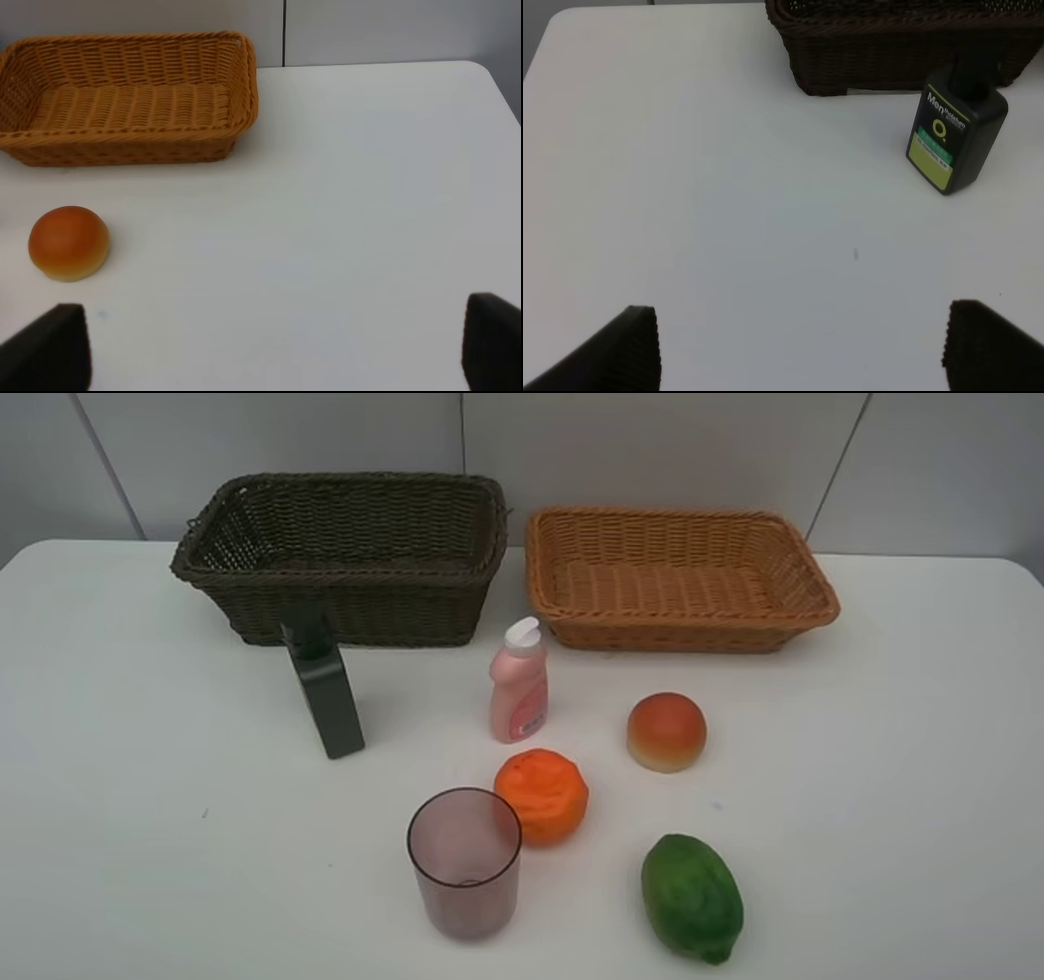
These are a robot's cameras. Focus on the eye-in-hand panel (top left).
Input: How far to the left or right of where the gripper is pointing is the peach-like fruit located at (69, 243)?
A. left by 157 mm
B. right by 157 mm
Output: A
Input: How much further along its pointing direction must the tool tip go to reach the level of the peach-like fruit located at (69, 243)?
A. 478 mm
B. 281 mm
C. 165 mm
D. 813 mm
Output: B
